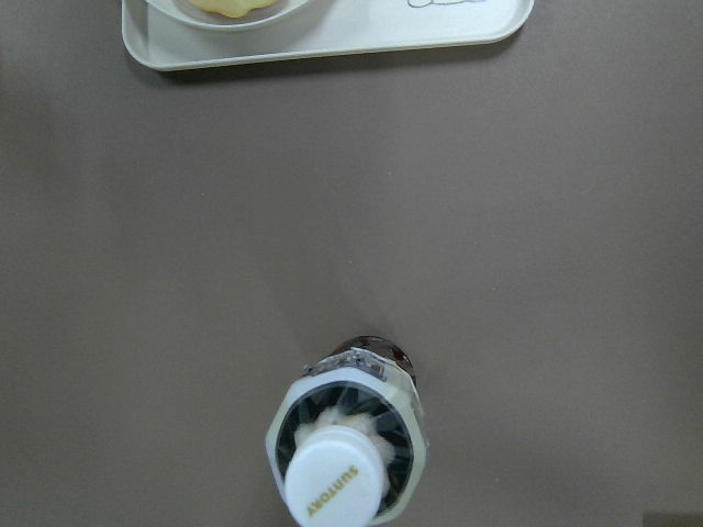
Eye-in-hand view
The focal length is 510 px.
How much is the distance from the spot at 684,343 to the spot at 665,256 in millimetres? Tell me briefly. It's about 60 mm.
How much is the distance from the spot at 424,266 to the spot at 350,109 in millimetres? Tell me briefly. It's about 128 mm.
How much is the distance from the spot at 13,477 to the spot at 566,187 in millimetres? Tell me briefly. It's about 459 mm.
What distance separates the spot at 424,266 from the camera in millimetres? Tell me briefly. Maybe 362 mm.
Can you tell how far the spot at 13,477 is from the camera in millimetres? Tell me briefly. Somewhere near 381 mm.
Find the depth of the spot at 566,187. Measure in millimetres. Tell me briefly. It's about 356 mm away.
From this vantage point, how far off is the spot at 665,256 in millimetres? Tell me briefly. 347 mm.
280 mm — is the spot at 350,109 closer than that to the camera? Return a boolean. false
